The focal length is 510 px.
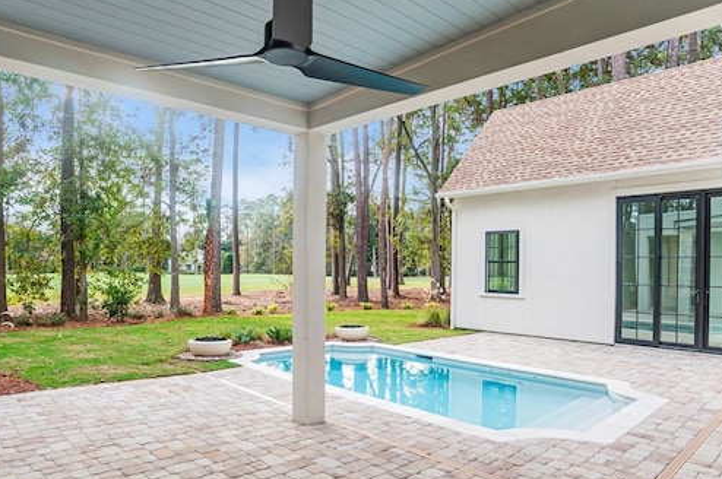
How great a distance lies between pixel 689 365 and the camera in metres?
7.42

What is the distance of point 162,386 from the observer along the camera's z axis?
20.2ft

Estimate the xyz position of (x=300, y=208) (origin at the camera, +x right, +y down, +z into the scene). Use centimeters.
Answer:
(-57, -29, 471)

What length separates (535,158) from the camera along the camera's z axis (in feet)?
35.4

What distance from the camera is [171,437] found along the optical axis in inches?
169

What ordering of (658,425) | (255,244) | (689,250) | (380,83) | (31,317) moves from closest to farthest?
(380,83), (658,425), (689,250), (31,317), (255,244)

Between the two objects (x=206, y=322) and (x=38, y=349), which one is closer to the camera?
(x=38, y=349)

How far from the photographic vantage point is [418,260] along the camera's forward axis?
17763 millimetres

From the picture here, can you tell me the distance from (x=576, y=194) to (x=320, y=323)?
688cm

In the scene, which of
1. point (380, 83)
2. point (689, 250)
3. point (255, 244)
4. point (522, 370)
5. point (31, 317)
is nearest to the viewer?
point (380, 83)

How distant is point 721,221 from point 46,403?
9646 mm

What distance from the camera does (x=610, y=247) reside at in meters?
9.24

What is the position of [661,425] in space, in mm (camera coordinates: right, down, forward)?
(2789, 1740, 4860)

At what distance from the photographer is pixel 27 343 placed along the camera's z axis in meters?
8.54

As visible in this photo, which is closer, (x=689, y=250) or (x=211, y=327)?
(x=689, y=250)

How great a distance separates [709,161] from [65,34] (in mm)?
8581

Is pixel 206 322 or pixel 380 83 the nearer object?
pixel 380 83

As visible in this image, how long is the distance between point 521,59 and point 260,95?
2223 millimetres

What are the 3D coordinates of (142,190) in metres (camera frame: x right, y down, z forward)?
(-5.26, -1.17, 11.93)

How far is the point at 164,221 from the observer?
12449 mm

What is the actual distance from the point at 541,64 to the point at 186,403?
467 centimetres

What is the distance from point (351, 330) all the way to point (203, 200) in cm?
601

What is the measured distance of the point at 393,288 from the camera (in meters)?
17.8
